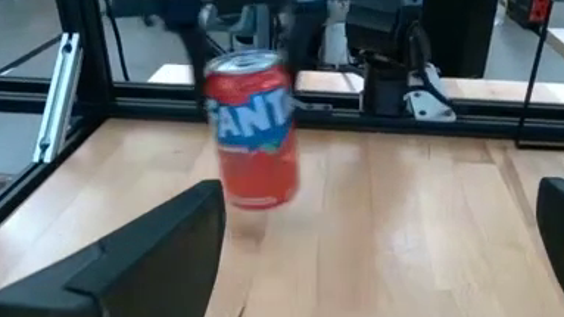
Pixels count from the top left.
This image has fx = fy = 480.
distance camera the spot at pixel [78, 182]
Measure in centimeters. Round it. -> 50 cm.
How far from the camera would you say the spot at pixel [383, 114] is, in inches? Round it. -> 22 in.
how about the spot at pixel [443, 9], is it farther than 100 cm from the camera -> Yes.
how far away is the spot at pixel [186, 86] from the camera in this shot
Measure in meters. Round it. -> 0.65 m.
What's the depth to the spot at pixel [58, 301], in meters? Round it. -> 0.06 m.
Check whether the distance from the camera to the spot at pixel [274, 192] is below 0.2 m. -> No.
